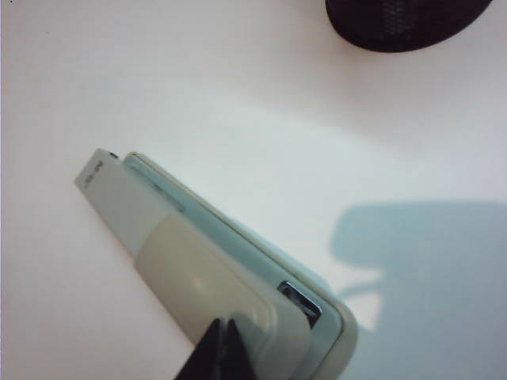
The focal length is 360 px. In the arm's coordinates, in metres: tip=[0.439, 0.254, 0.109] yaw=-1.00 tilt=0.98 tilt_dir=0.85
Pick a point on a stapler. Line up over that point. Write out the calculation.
Stapler: pixel (215, 276)
Spot straight below the gripper: (240, 329)
Offset right in the image ≈ -0.011 m
Offset up in the image ≈ 0.015 m
Image right, in the arm's axes = (cos(yaw), sin(yaw)) = (cos(-1.00), sin(-1.00)) = (0.540, -0.841)
Image up, in the arm's axes = (-sin(yaw), cos(yaw)) = (0.841, 0.540)
Move = offset right × image right + offset up × image up = -0.011 × (0.540, -0.841) + 0.015 × (0.841, 0.540) = (0.007, 0.017) m
Goal = tip + move = (0.439, 0.254) + (0.007, 0.017) = (0.446, 0.271) m
Distance to move = √(0.007² + 0.017²) = 0.018 m
Lined up before the move (within 0.02 m)? 0.018 < 0.02, so yes
